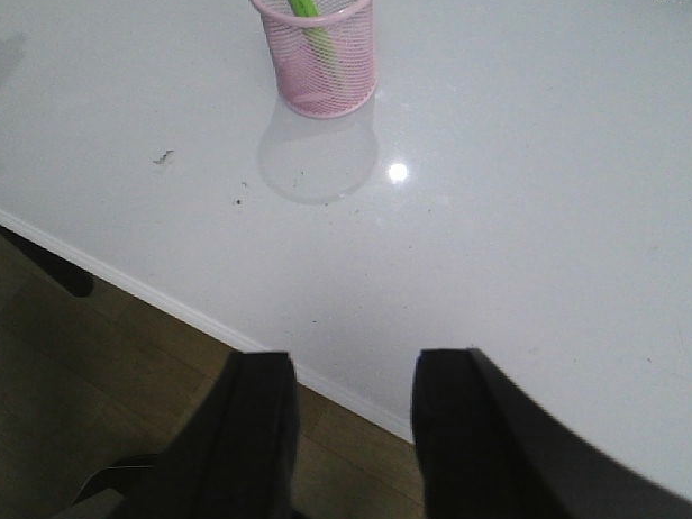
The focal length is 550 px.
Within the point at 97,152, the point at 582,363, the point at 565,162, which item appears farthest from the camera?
the point at 97,152

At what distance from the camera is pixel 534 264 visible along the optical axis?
37.2 cm

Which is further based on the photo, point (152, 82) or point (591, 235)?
point (152, 82)

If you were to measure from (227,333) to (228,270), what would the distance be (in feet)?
0.148

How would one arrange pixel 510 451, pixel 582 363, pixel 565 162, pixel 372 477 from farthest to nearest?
pixel 372 477, pixel 565 162, pixel 582 363, pixel 510 451

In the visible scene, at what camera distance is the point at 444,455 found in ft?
0.290

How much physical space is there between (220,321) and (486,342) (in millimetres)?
173

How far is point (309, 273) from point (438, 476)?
0.960 ft

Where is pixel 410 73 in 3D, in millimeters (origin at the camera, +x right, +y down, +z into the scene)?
(53, -151, 448)

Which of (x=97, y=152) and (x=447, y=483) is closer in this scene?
(x=447, y=483)

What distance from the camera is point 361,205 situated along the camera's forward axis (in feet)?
1.309

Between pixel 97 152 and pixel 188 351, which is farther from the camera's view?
pixel 188 351

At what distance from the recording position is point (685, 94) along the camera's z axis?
1.386ft

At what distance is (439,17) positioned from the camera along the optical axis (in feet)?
1.546

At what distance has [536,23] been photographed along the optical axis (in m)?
0.463

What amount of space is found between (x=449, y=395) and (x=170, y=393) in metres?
1.103

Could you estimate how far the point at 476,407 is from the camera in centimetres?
9.5

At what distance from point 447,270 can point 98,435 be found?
95.7cm

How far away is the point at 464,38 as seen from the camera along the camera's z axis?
460mm

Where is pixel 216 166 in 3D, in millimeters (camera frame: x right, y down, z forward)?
(-99, -71, 421)

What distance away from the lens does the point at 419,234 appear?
387mm

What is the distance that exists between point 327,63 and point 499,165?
145 millimetres

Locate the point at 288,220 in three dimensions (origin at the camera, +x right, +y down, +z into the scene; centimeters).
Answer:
(-4.2, -2.8, 39.7)
